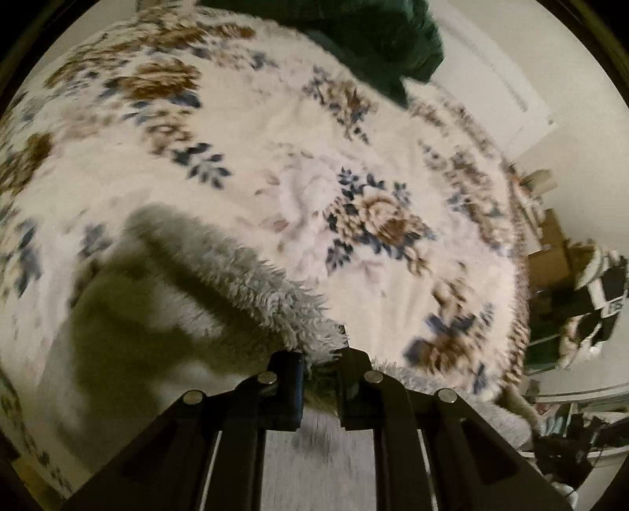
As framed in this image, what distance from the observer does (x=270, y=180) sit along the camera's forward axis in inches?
12.78

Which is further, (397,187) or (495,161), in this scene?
(495,161)

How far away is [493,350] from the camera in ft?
1.45

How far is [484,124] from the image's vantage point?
3.033 feet

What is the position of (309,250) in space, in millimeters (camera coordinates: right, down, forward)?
(-11, -24, 313)

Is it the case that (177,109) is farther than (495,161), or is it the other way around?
(495,161)

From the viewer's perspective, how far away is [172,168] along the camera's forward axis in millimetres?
277

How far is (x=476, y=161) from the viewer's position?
2.224ft

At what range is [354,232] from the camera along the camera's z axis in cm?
34.8

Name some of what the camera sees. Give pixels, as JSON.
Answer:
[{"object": "floral blanket", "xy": [274, 130]}]

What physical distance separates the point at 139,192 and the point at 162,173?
1.72 inches

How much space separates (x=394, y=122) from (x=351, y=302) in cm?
50.1

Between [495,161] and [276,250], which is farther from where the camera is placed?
[495,161]

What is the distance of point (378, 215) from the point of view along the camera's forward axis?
0.38 metres

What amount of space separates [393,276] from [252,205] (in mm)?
232

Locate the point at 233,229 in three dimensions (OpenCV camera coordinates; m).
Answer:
(-0.107, -0.049, 0.285)

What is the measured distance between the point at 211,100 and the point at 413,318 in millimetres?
534

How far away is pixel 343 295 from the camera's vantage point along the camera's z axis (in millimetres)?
315
